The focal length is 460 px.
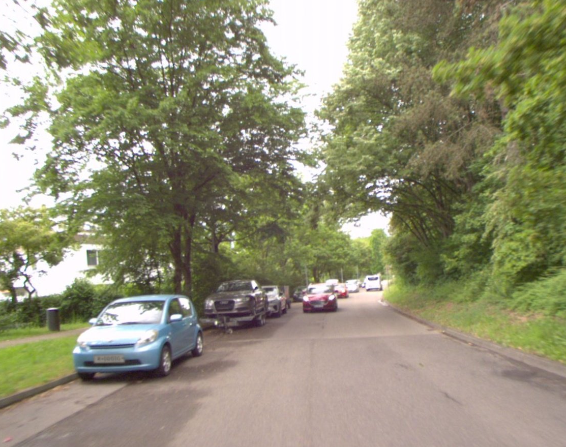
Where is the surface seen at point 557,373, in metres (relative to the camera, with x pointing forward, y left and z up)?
(7.14, -4.42, -2.42)

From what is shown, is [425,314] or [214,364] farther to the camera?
[425,314]

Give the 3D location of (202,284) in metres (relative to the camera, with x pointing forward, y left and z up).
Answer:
(21.76, 3.87, -2.93)

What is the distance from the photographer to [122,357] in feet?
25.8

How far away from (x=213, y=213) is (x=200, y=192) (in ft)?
3.30

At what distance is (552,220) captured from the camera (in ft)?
25.5

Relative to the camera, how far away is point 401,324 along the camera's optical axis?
16909 mm

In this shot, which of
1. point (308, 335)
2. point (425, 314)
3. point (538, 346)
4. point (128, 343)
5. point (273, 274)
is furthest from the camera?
point (273, 274)

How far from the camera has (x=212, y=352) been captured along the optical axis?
1217 centimetres

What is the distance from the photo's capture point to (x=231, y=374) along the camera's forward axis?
8.81 metres

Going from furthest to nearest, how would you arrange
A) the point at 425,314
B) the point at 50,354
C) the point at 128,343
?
the point at 425,314, the point at 50,354, the point at 128,343

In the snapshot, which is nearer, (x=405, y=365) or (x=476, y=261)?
(x=405, y=365)

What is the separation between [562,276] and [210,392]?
922cm

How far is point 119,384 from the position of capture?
838 cm

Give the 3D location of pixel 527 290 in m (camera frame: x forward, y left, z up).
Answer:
(12.51, -6.71, -1.87)

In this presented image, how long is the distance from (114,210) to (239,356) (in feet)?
18.7

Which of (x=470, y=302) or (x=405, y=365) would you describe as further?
(x=470, y=302)

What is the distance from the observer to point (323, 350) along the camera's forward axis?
465 inches

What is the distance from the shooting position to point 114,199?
548 inches

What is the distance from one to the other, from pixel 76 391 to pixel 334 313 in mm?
18318

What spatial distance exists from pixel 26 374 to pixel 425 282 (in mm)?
20406

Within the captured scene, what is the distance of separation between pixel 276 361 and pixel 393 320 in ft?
32.8

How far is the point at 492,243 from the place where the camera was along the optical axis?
16.7 metres
